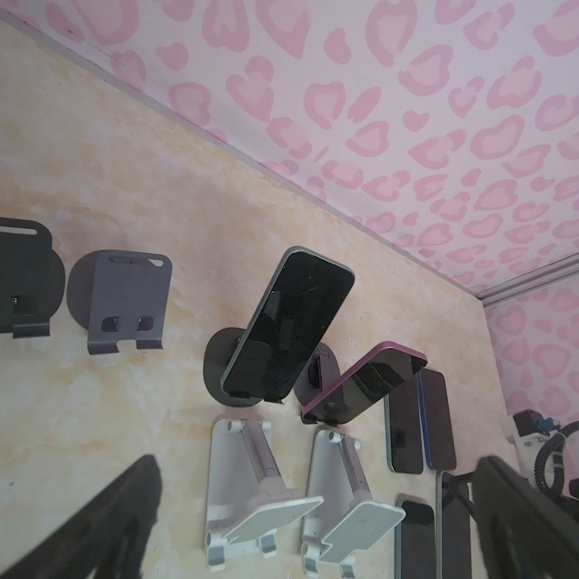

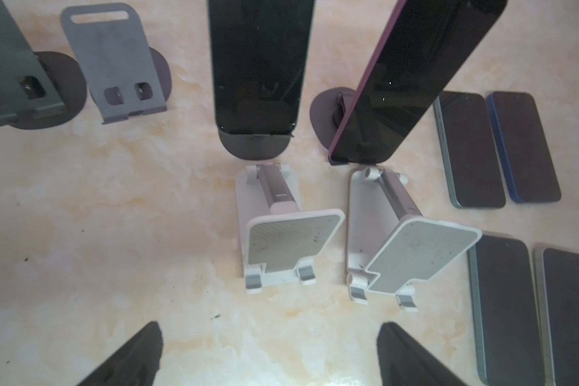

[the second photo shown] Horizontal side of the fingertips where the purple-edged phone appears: right
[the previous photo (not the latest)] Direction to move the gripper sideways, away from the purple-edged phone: left.
